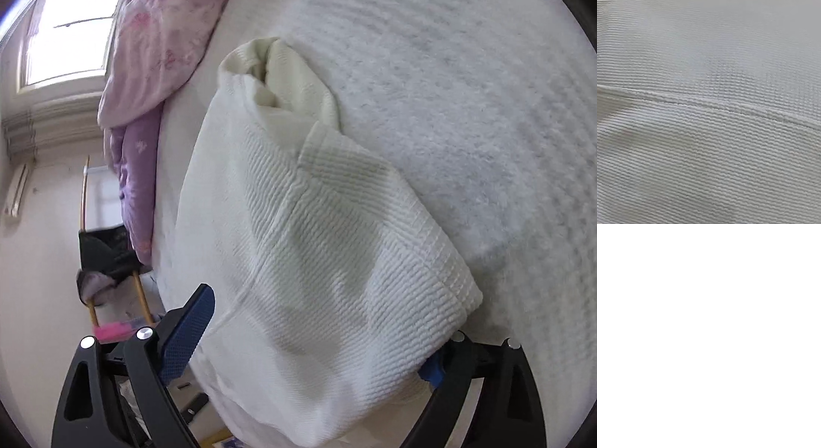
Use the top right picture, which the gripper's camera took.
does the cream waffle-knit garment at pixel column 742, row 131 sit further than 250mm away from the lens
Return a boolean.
False

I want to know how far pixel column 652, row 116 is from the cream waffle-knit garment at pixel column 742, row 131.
64mm

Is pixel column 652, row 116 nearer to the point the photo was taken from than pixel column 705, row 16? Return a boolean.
True

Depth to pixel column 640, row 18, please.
224mm

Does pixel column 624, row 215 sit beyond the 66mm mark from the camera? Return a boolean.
True

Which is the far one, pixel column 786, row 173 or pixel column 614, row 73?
Pixel column 614, row 73

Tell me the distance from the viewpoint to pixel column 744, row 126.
174mm

